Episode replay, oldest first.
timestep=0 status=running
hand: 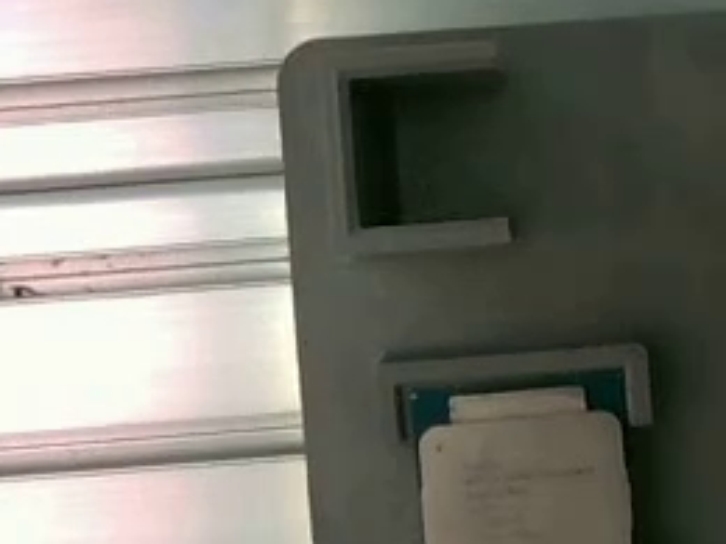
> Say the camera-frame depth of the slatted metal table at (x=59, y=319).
around 0.260 m
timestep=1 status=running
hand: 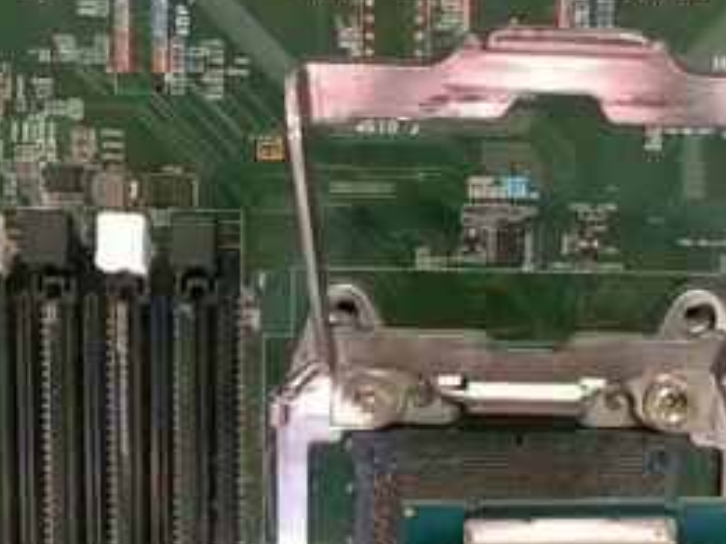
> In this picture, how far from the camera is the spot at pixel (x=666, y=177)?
around 0.170 m
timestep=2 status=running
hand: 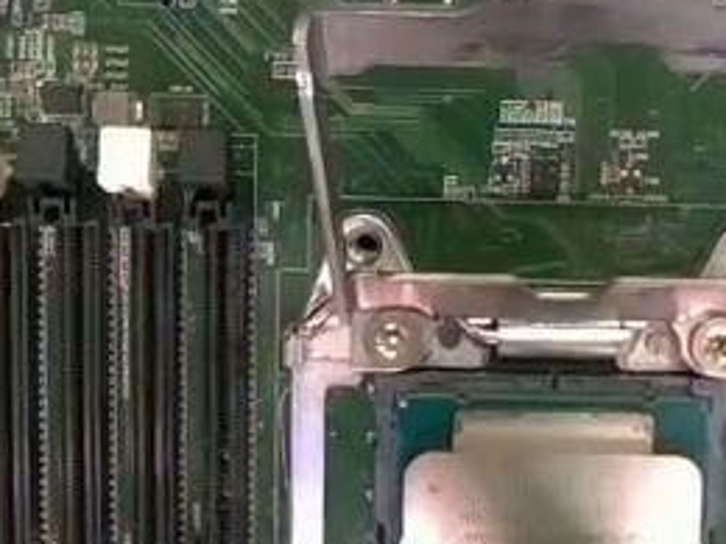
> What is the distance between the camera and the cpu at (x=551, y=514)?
around 0.156 m
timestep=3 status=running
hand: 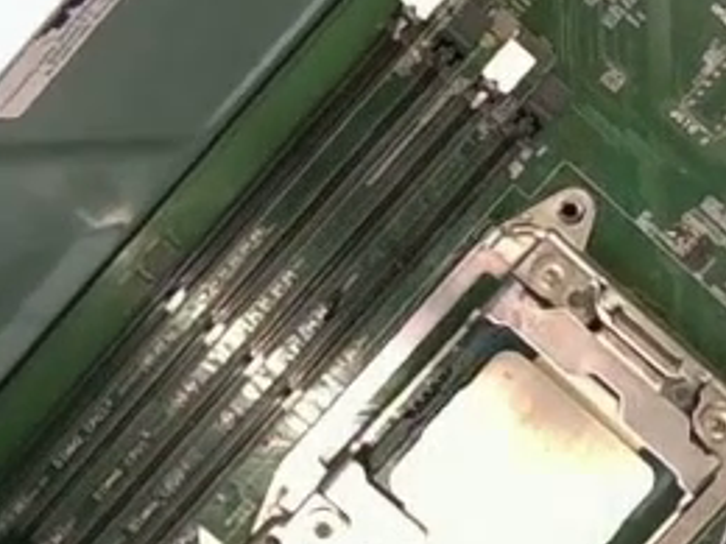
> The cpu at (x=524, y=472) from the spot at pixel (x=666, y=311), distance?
around 0.045 m
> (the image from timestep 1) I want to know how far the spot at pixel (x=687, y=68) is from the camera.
around 0.168 m
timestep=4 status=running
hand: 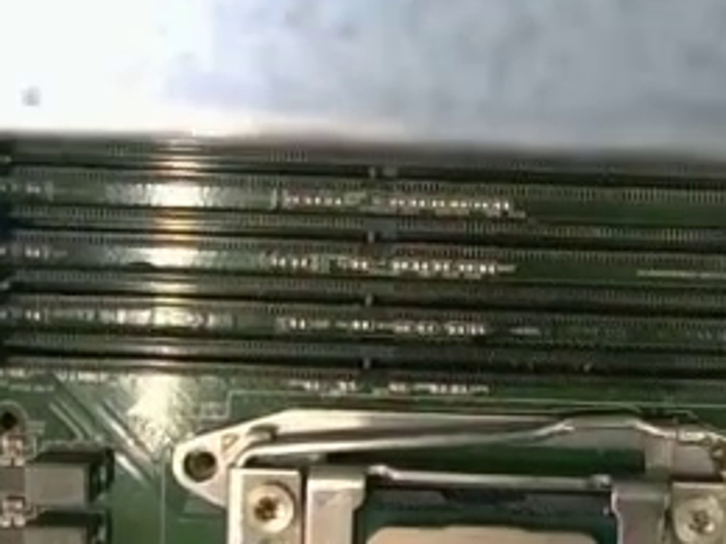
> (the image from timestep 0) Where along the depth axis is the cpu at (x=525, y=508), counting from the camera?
around 0.230 m
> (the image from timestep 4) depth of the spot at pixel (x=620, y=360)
around 0.181 m
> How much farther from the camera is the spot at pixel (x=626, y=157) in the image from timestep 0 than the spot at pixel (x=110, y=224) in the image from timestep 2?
0.078 m
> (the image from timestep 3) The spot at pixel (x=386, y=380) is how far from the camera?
around 0.232 m
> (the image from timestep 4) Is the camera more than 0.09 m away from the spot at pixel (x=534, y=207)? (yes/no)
yes
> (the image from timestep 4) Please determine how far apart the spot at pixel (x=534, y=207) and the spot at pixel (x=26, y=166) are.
around 0.081 m
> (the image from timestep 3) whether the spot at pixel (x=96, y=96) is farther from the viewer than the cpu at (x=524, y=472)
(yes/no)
no
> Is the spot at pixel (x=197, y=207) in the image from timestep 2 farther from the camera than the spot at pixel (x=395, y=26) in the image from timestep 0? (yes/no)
no
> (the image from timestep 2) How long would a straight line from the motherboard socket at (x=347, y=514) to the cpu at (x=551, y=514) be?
around 0.031 m
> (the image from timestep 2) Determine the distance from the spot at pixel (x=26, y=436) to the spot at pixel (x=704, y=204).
around 0.105 m
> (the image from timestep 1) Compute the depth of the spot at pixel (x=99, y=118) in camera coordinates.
around 0.177 m
